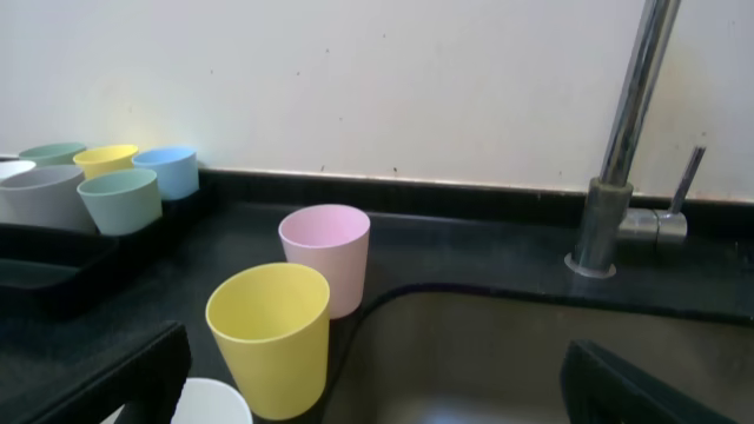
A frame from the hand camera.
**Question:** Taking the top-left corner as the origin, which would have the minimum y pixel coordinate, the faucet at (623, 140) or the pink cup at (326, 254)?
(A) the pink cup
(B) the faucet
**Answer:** B

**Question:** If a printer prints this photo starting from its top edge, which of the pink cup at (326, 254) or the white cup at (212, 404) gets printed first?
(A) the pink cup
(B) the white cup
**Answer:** A

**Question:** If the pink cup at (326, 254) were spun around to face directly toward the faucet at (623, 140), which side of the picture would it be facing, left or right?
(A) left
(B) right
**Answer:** B

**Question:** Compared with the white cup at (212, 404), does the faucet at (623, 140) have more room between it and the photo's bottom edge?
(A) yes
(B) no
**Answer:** A

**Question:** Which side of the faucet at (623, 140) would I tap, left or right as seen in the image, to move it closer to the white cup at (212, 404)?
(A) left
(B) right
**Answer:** B

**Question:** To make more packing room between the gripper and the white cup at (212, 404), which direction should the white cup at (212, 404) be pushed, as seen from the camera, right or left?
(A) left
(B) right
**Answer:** A

